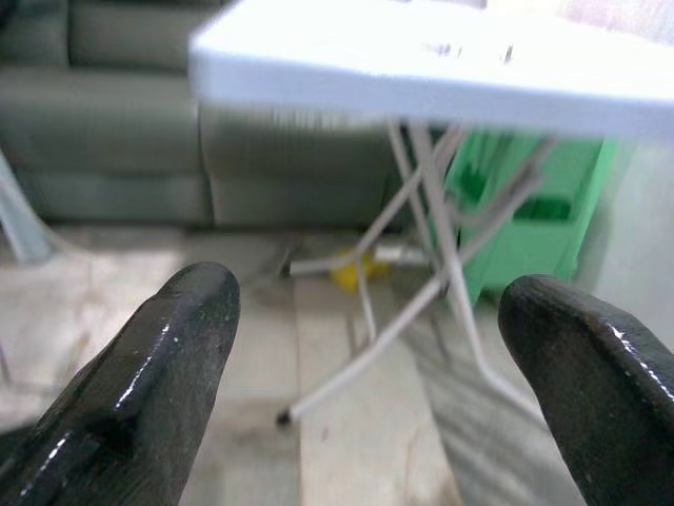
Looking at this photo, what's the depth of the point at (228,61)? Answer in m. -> About 0.342 meters
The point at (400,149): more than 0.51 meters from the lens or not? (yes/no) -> Yes
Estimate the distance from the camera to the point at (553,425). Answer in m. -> About 0.081 meters
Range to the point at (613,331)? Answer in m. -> About 0.070 meters
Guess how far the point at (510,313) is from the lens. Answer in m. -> About 0.100 meters
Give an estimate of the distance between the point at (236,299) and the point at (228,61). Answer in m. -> About 0.298 meters
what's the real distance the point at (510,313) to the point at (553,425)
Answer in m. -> About 0.026 meters
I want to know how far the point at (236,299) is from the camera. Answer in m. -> About 0.101 meters
